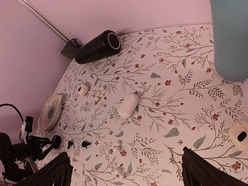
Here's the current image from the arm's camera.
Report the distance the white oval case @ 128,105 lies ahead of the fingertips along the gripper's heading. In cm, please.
21.3 cm
